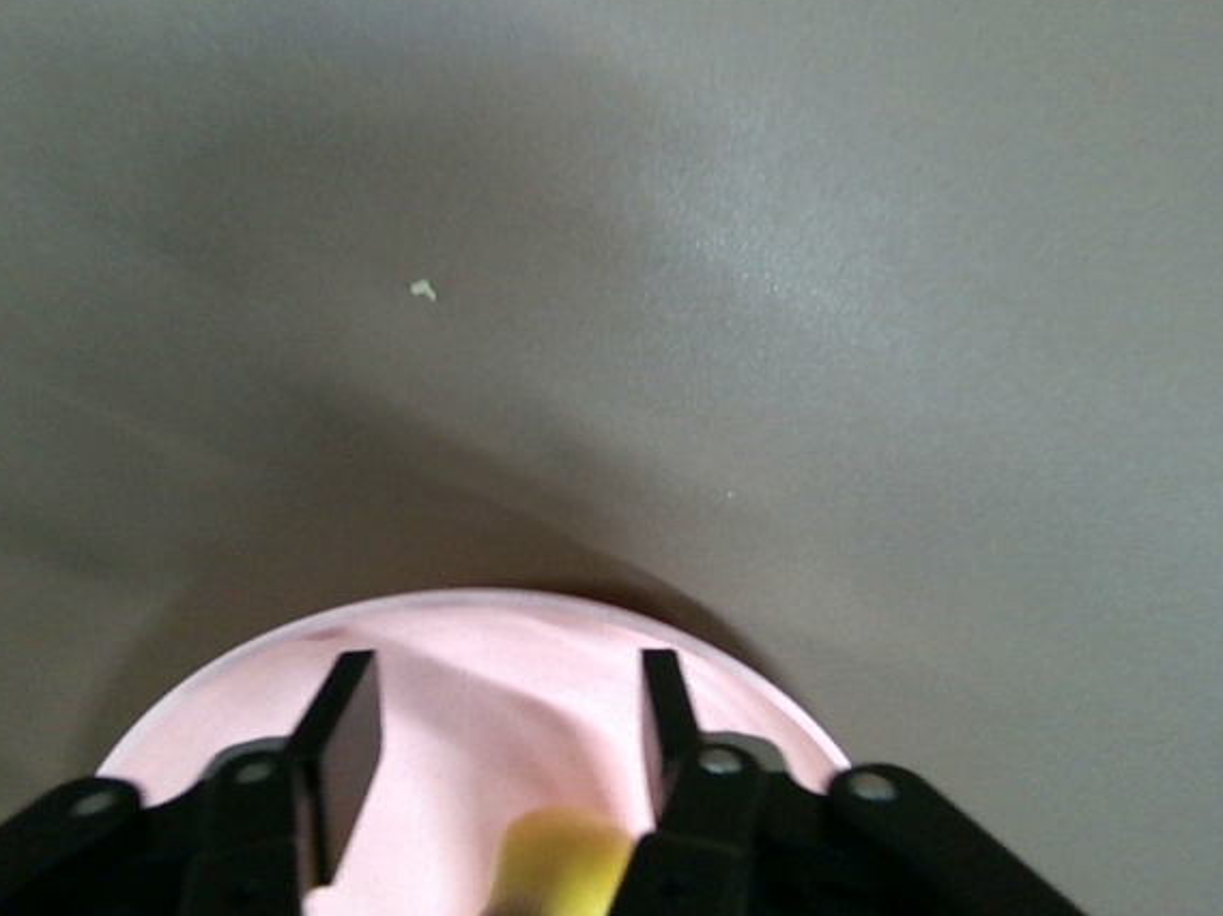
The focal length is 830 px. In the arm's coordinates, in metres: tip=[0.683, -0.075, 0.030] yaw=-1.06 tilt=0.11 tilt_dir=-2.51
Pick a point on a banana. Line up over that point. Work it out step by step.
Banana: at (559, 863)
Where the gripper would land: (512, 661)
Error right in the image ≈ 0.009 m
Error up in the image ≈ -0.025 m
Image right, in the arm's axes = (cos(yaw), sin(yaw)) = (cos(-1.06), sin(-1.06)) = (0.489, -0.872)
Image up, in the arm's axes = (-sin(yaw), cos(yaw)) = (0.872, 0.489)
Move = error right · image right + error up · image up = 0.009 · (0.489, -0.872) + (-0.025) · (0.872, 0.489) = (-0.017, -0.020) m
Target = tip + move = (0.683, -0.075) + (-0.017, -0.020) = (0.666, -0.095) m
Distance to move = √((-0.017)² + (-0.020)²) = 0.026 m
Lined up before moving (within 0.02 m)? 0.026 ≥ 0.02, so no
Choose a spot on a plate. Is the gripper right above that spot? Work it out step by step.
Plate: at (731, 691)
Where the gripper would land: (512, 661)
Error right in the image ≈ 0.046 m
Error up in the image ≈ -0.005 m
Image right, in the arm's axes = (cos(yaw), sin(yaw)) = (cos(-1.06), sin(-1.06)) = (0.489, -0.872)
Image up, in the arm's axes = (-sin(yaw), cos(yaw)) = (0.872, 0.489)
Move = error right · image right + error up · image up = 0.046 · (0.489, -0.872) + (-0.005) · (0.872, 0.489) = (0.018, -0.043) m
Target = tip + move = (0.683, -0.075) + (0.018, -0.043) = (0.701, -0.118) m
Distance to move = √(0.018² + (-0.043)²) = 0.047 m
Lined up (within 0.02 m)? 0.047 ≥ 0.02, so no
